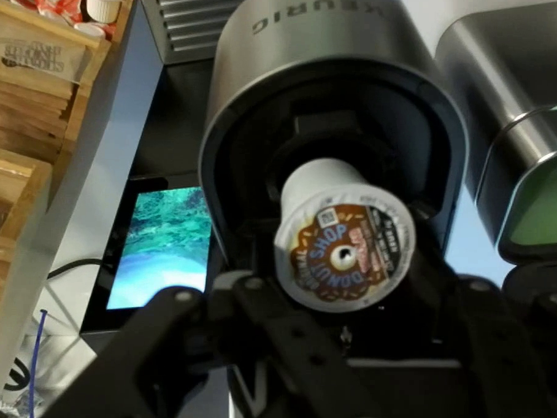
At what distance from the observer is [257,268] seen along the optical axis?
0.138 metres

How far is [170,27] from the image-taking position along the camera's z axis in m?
0.412

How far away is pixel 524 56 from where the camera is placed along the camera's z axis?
0.391 meters

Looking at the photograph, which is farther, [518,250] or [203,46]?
[203,46]

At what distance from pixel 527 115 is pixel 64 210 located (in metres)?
0.355

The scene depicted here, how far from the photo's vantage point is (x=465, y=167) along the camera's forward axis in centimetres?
20.3

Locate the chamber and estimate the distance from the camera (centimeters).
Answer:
(360, 156), 20.0 centimeters

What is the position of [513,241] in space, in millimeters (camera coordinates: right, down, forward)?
(190, 26, 375)

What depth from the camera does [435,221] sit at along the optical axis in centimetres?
23.0

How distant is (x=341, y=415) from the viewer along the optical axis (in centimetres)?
7.2

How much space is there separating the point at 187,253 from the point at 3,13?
209mm

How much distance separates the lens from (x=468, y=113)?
399 millimetres

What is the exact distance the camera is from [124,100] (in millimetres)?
509

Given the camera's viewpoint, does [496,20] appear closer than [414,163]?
No

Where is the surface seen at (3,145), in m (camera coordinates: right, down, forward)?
(-0.204, -0.047, 0.325)

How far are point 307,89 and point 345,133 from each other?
0.93 inches

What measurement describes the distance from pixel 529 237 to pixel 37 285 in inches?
15.07

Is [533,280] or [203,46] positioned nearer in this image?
[533,280]
